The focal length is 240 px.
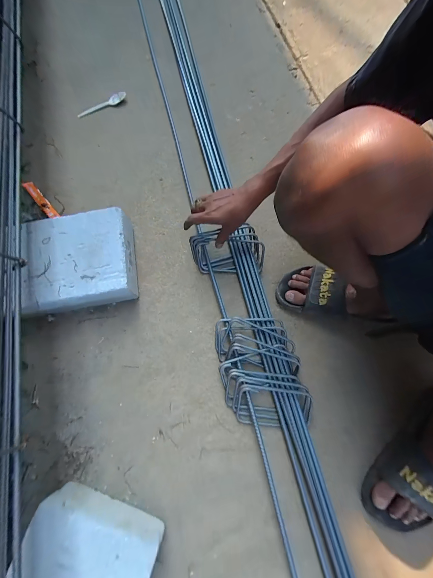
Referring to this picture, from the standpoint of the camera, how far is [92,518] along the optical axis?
1.250 ft

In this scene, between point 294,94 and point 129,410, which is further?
point 294,94

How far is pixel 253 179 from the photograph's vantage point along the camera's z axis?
42.4 centimetres

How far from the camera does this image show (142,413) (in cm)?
47.7

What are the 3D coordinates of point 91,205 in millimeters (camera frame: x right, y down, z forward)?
(-332, -222, 634)

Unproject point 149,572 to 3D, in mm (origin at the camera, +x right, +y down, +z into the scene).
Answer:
(-99, 417, 352)

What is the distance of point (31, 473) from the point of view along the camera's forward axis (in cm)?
45.1

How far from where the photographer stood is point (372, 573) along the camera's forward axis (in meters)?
0.41

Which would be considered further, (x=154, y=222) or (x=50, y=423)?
(x=154, y=222)

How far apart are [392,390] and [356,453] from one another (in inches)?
5.60

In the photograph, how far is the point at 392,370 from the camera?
49.1 centimetres

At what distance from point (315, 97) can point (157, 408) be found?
37.13 inches

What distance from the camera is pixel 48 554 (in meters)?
0.35

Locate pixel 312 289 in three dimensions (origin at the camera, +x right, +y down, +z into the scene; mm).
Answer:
(204, 1, 507)

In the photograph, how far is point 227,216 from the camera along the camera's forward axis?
457mm

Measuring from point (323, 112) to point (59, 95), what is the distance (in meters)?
1.03

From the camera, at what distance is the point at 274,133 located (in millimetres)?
690

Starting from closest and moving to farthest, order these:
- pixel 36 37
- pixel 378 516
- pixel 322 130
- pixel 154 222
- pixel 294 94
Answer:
1. pixel 322 130
2. pixel 378 516
3. pixel 154 222
4. pixel 294 94
5. pixel 36 37

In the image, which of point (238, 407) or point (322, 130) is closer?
point (322, 130)

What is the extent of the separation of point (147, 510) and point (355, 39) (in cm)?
137.2

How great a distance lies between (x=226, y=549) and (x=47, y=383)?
0.45m

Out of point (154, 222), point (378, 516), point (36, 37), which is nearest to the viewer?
point (378, 516)

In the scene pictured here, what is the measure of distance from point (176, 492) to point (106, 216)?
22.17 inches
